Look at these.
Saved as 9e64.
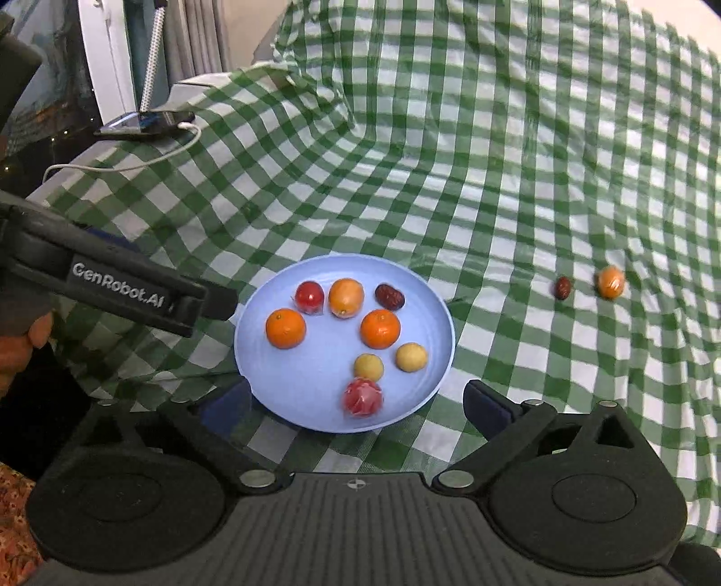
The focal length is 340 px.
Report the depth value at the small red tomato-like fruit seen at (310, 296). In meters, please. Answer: 0.330 metres.
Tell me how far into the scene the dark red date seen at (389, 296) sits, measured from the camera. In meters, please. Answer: 0.338 metres.
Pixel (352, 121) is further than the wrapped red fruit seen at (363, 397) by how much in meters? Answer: 0.344 metres.
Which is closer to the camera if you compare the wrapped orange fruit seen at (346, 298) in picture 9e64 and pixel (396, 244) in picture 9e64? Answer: The wrapped orange fruit seen at (346, 298) in picture 9e64.
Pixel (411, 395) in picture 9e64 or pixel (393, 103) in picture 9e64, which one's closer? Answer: Pixel (411, 395) in picture 9e64.
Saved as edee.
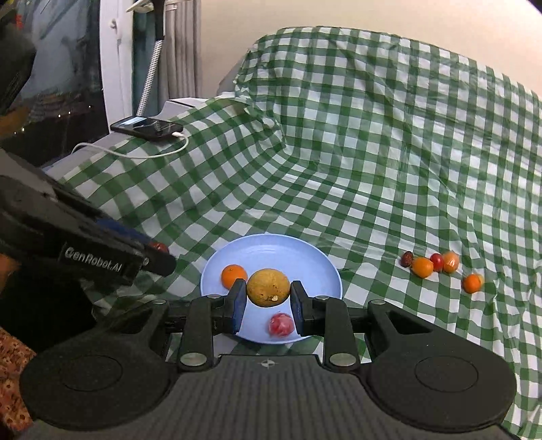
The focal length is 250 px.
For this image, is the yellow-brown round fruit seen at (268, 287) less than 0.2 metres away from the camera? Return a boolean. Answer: True
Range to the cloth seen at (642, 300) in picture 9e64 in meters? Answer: 0.340 metres.
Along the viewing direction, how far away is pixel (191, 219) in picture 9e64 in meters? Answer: 0.351 metres.
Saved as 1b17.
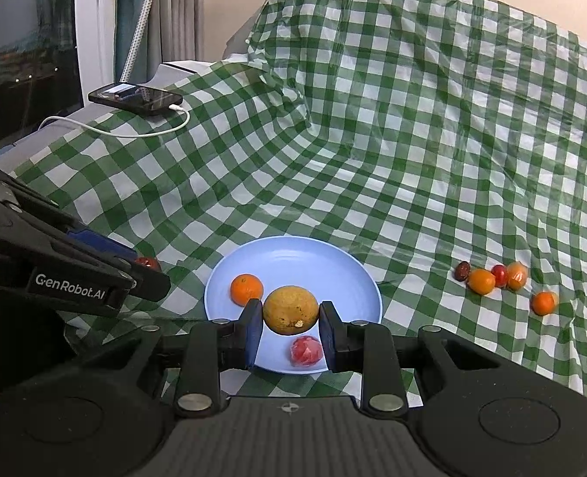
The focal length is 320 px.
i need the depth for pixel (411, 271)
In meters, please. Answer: 0.439 metres.
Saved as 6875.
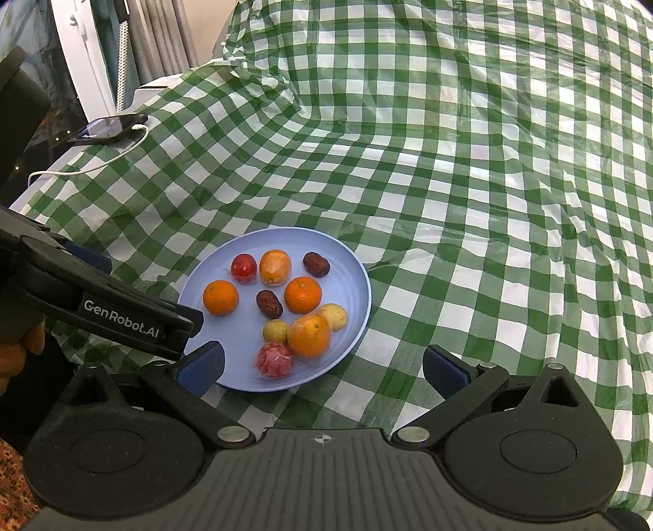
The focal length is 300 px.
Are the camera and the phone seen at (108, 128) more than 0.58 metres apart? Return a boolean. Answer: False
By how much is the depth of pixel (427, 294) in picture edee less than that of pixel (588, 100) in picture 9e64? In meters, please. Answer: 0.060 metres.
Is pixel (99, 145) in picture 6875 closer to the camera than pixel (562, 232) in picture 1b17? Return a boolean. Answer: True
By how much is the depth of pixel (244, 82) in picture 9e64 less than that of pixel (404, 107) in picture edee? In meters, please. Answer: 0.102 metres.
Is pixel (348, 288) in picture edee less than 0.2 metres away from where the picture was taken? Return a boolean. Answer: False
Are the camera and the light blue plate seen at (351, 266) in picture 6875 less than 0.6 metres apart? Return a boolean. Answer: True
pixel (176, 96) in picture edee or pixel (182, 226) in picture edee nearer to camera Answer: Pixel (182, 226) in picture edee.
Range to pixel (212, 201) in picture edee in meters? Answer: 0.496 metres.
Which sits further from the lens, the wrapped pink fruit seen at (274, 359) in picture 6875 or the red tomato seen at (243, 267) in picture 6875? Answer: The red tomato.
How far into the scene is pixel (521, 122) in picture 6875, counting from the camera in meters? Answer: 0.429 metres.
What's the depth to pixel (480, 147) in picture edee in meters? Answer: 0.480 metres.
